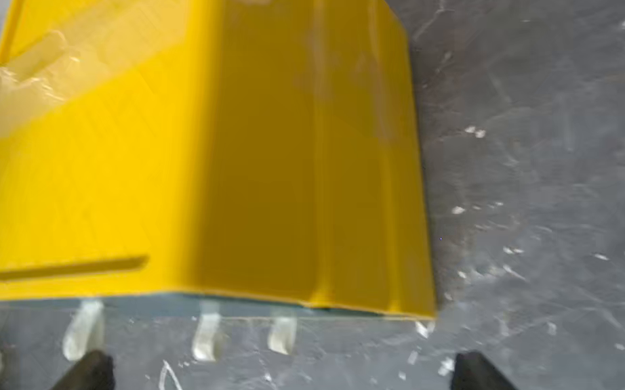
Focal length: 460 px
Q1. Can you tell how far the spot at [194, 363] is from the camera, in mm? Roughly is fine. Digits only.
A1. 412

Q2. Camera distance of the spot at [565, 286], in mm? Roughly is fine. Digits only.
A2. 281

Q3. In this image, is the yellow case seen at [154, 126] over 200 mm away from the camera? Return a boolean.
A3. false

Q4. Which of these is closer to the viewer: the spot at [336, 230] or the spot at [131, 228]?
A4. spot at [131, 228]

Q5. How far do you reckon the yellow case seen at [154, 126] is from the spot at [266, 203], in mm? Roughly is fine. Digits only.
A5. 47

Q6. Need the farther of the spot at [345, 287] and the spot at [568, 300] from the camera.
A6. spot at [568, 300]

Q7. Kindly provide the distance between the spot at [131, 228] and the spot at [336, 230]. Give it in mm. Roughly is fine. Digits only.
A7. 89

